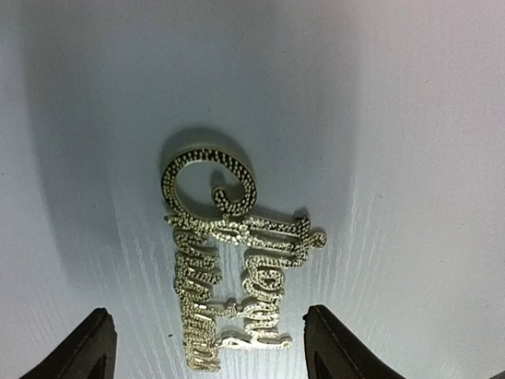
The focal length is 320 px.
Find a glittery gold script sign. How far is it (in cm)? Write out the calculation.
Location: (278, 244)
Endpoints: (176, 263), (322, 245)
Apparent size = √((322 − 176)² + (263 − 245)²) = 147 px
Real size ≈ 5.7 cm
Depth = focal length × real size / apparent size = 320 × 5.7 / 147 = 12.4 cm
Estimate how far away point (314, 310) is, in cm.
8.8
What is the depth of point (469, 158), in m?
0.102
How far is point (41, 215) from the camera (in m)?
0.114
